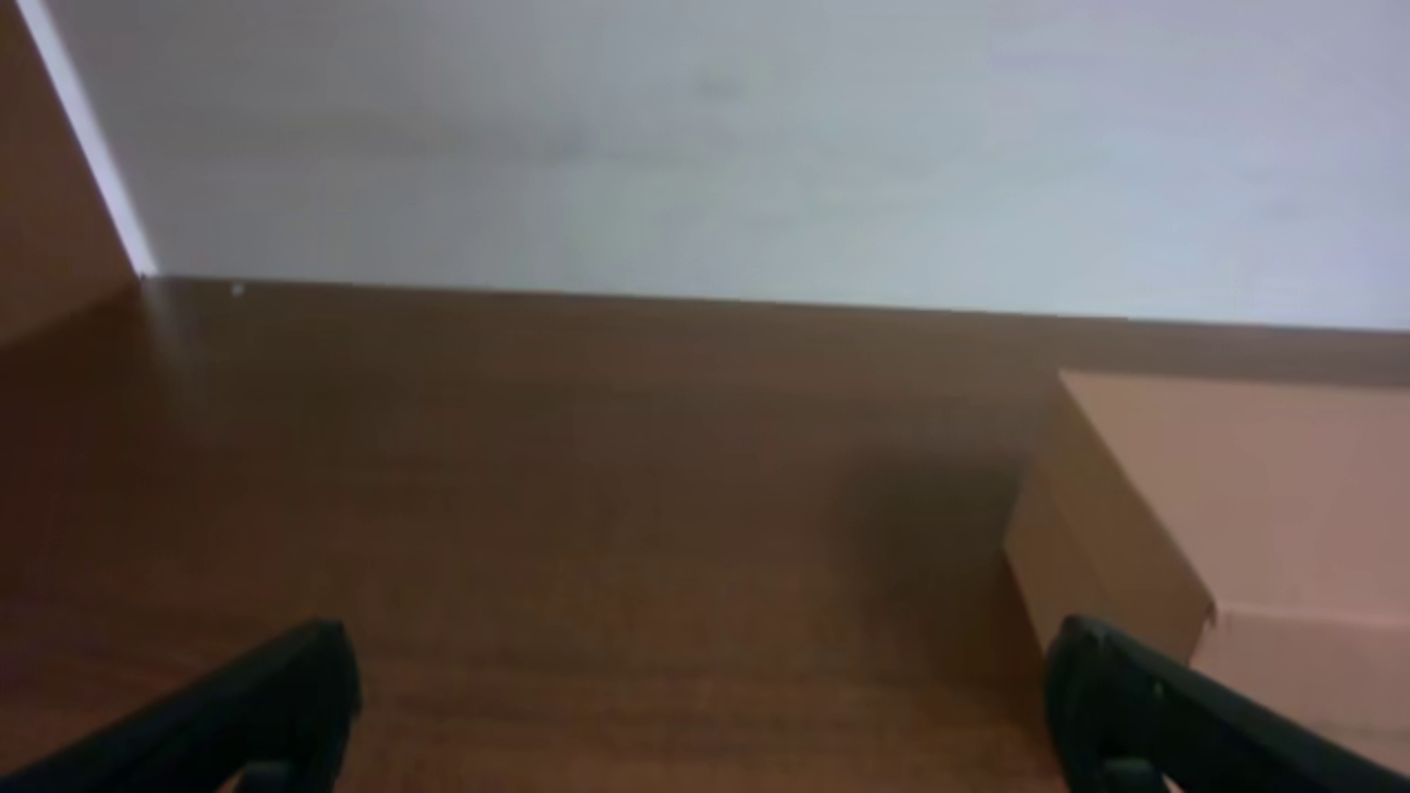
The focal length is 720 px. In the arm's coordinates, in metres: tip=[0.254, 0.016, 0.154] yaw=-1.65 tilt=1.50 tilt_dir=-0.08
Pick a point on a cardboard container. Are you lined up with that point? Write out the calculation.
Cardboard container: at (1212, 527)
Going straight down, the gripper lands: below the picture
Error right in the picture ≈ 0.153 m
Error up in the picture ≈ 0.098 m
Picture right, in the arm's axes = (cos(yaw), sin(yaw)) = (cos(-1.65), sin(-1.65)) = (-0.079, -0.997)
Picture up, in the arm's axes = (-sin(yaw), cos(yaw)) = (0.997, -0.079)
Move = error right · picture right + error up · picture up = 0.153 · (-0.079, -0.997) + 0.098 · (0.997, -0.079) = (0.086, -0.160) m
Goal = tip + move = (0.254, 0.016) + (0.086, -0.160) = (0.340, -0.144) m
Length of the move = √(0.086² + (-0.160)²) = 0.182 m
Lined up (within 0.02 m)? 0.182 ≥ 0.02, so no
